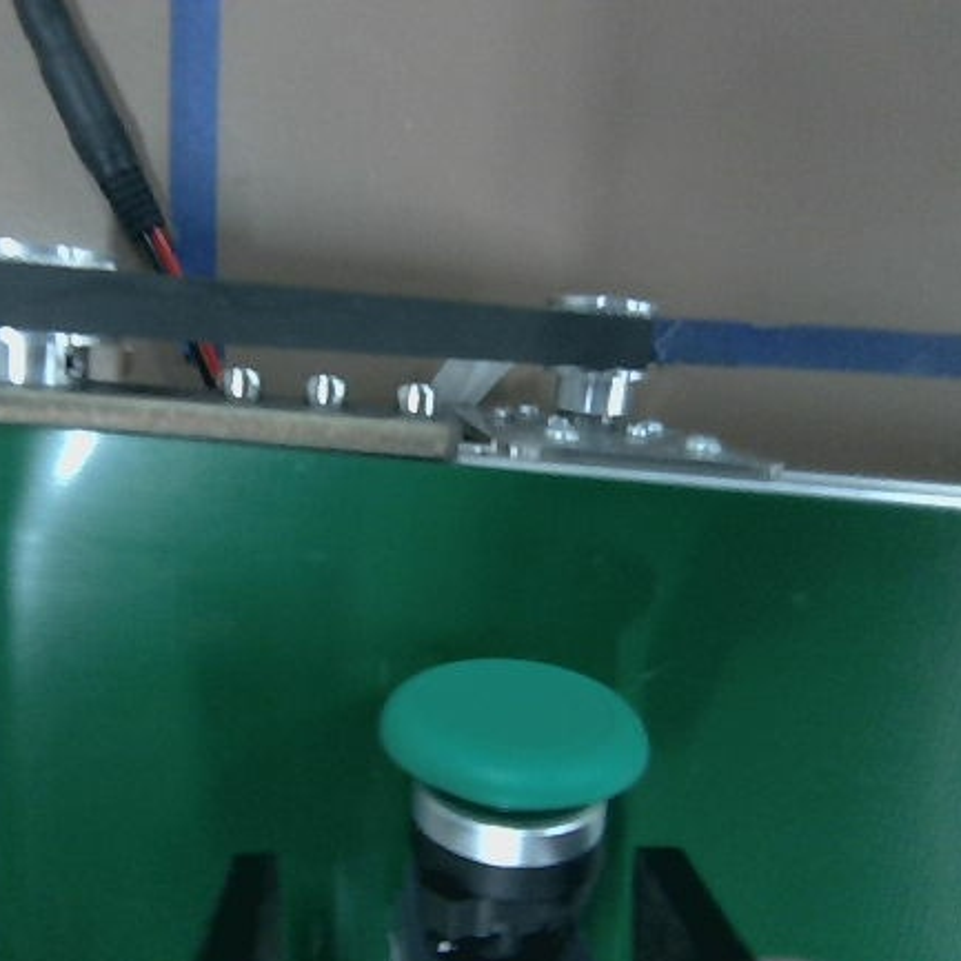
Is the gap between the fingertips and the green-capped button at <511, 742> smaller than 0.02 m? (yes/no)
No

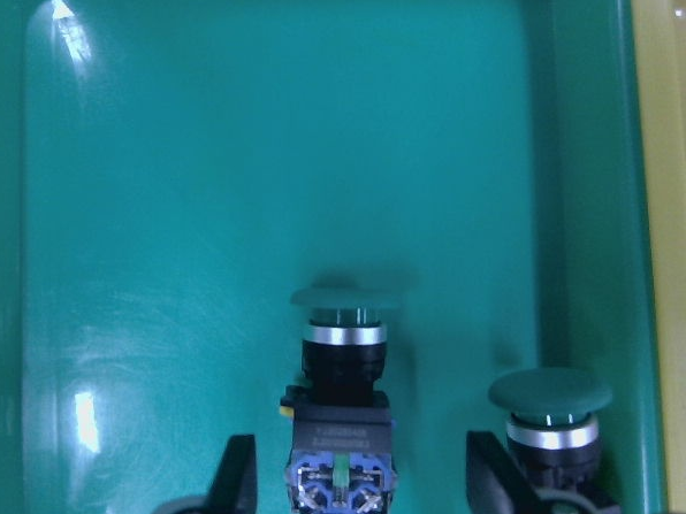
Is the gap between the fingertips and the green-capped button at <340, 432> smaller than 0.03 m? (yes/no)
Yes

